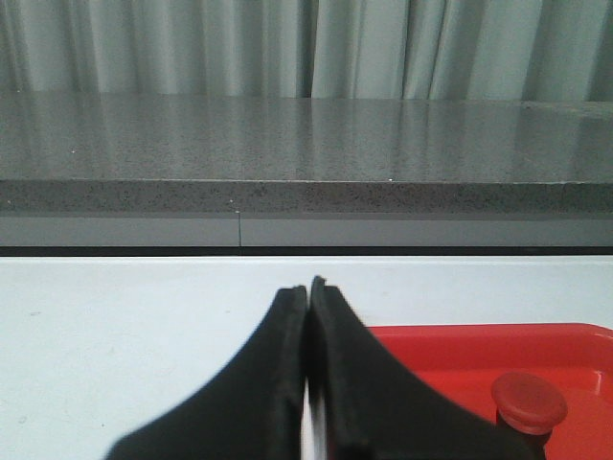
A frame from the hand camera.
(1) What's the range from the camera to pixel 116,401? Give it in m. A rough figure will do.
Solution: 0.35
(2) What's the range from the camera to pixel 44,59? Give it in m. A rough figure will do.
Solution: 1.07
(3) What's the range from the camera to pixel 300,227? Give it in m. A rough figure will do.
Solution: 0.57
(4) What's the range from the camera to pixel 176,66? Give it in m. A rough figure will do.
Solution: 1.08
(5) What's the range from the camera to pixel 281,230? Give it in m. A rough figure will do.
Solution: 0.57
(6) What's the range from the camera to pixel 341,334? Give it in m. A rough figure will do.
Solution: 0.09
